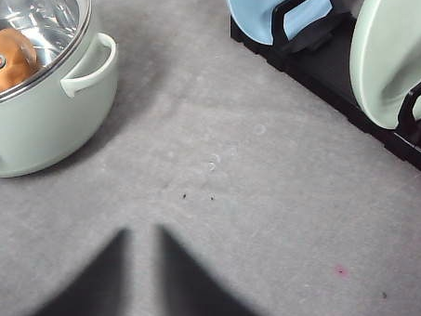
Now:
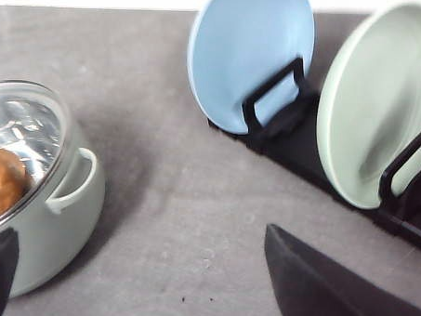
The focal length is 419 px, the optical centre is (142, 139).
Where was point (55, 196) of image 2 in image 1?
[70, 77]
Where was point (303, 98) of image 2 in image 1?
[334, 15]
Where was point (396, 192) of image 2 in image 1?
[416, 117]
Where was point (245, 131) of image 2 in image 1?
[270, 43]
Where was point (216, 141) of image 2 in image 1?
[235, 53]
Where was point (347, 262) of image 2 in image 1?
[351, 179]
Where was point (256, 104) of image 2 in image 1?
[286, 15]
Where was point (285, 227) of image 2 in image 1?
[295, 141]
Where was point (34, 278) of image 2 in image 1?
[40, 159]
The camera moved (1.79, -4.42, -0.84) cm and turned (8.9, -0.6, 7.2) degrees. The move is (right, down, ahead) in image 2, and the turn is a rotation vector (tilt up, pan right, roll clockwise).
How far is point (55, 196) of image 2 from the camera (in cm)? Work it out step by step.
Match in image 1: (70, 77)
Lens distortion: small
With the camera's turn undone = (70, 77) rotated by (-8.9, 0.6, -7.2) degrees = (72, 152)
Parallax in y = 152 - 196 = -44 px
Pixels from centre = 152 - 139 = 13 px
Depth = (focal length × move down - pixels from centre × move ahead) / parallax = (419 × (-4.42) - 13 × (-0.84)) / (-44) = (-1851.98 - (-10.92)) / (-44) = -1841.06 / (-44) = 41.8 cm
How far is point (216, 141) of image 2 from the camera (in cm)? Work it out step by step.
Match in image 1: (235, 53)
Lens distortion: small
With the camera's turn undone = (235, 53) rotated by (-8.9, 0.6, -7.2) degrees = (230, 108)
Parallax in y = 108 - 141 = -33 px
Pixels from centre = 108 - 139 = -31 px
Depth = (focal length × move down - pixels from centre × move ahead) / parallax = (419 × (-4.42) - (-31) × (-0.84)) / (-33) = (-1851.98 - 26.04) / (-33) = -1878.02 / (-33) = 56.9 cm
